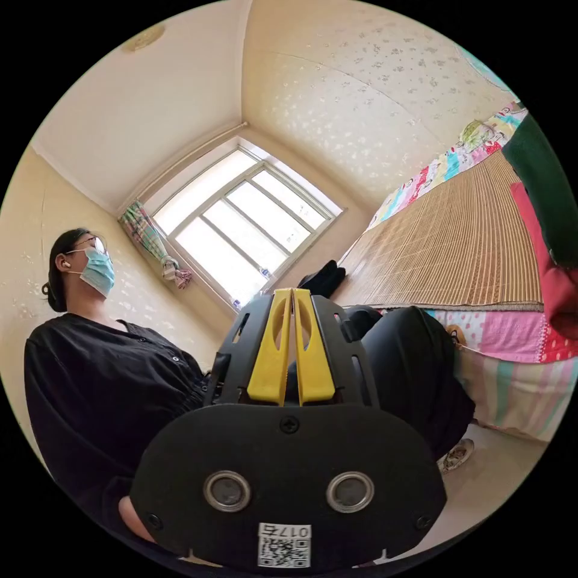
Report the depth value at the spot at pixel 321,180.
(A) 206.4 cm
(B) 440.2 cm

(A) 206.4 cm

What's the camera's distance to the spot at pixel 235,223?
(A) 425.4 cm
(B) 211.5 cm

(B) 211.5 cm

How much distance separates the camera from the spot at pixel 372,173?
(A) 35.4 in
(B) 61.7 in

(B) 61.7 in

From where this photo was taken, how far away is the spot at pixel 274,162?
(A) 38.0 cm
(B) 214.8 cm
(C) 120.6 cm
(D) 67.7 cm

(B) 214.8 cm

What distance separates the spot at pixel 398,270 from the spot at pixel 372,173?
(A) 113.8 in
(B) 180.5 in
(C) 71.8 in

(C) 71.8 in

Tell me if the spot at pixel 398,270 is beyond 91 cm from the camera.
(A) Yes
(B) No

(B) No

